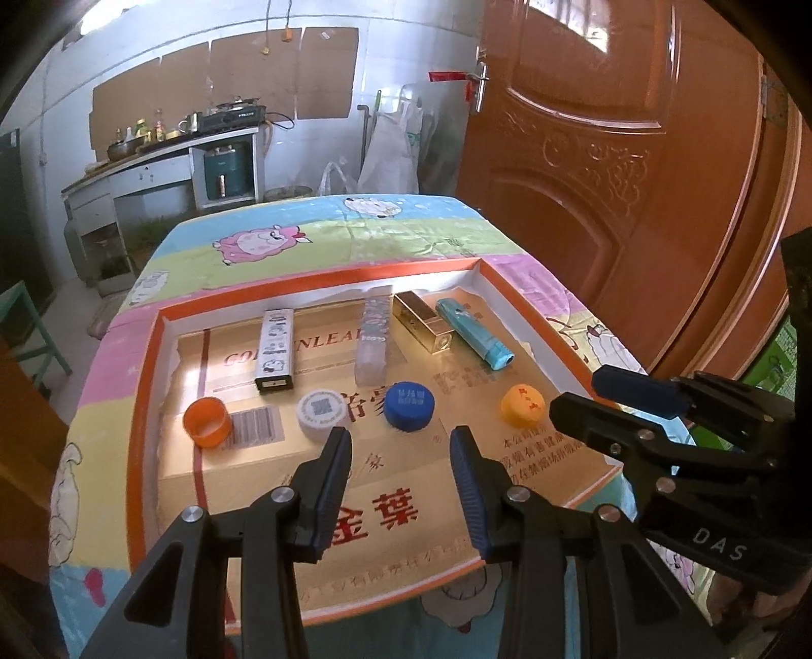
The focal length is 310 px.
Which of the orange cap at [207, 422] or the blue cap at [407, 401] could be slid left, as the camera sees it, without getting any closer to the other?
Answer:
the orange cap
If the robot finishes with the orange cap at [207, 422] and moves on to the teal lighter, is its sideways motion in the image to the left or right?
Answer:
right
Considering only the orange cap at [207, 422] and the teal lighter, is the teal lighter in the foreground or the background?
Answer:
the background
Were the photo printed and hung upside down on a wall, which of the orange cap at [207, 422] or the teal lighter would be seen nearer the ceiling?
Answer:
the orange cap
